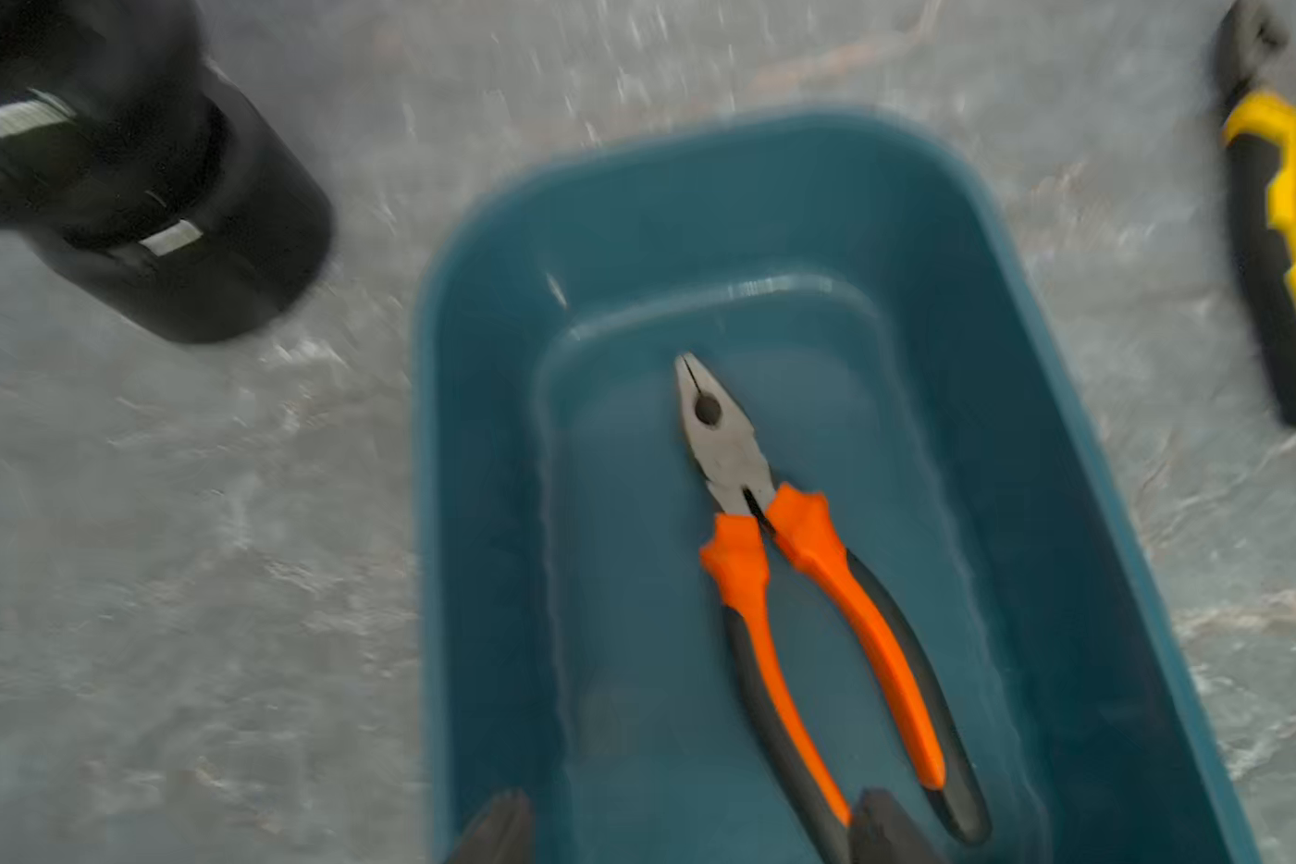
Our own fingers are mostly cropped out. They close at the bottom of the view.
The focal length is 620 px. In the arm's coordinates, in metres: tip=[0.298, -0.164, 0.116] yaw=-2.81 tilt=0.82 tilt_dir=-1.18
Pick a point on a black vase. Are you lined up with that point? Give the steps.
Black vase: at (70, 140)
Where the gripper would land if lowered straight down: (695, 769)
Error right in the picture ≈ -0.178 m
Error up in the picture ≈ 0.162 m
Picture right, in the arm's axes = (cos(yaw), sin(yaw)) = (cos(-2.81), sin(-2.81)) = (-0.946, -0.326)
Picture up, in the arm's axes = (-sin(yaw), cos(yaw)) = (0.326, -0.946)
Move = error right × picture right + error up × picture up = -0.178 × (-0.946, -0.326) + 0.162 × (0.326, -0.946) = (0.221, -0.095) m
Goal = tip + move = (0.298, -0.164) + (0.221, -0.095) = (0.519, -0.259) m
Length of the move = √(0.221² + (-0.095)²) = 0.241 m
Lined up (within 0.02 m)? 0.241 ≥ 0.02, so no
